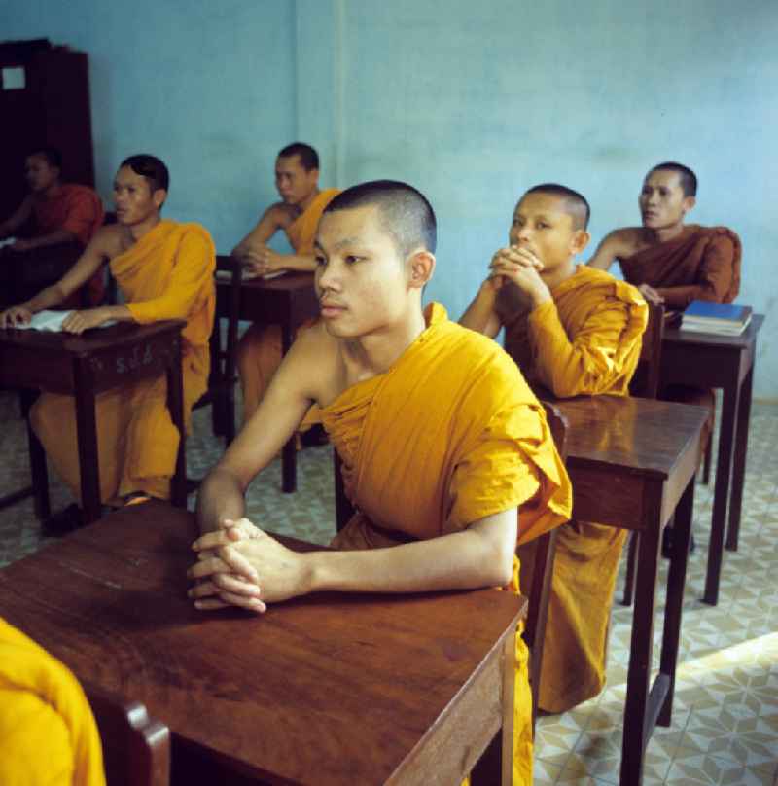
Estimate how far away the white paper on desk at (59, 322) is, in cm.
310.9
